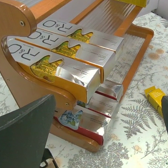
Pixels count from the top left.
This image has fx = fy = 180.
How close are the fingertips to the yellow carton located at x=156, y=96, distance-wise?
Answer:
Approx. 0.343 m
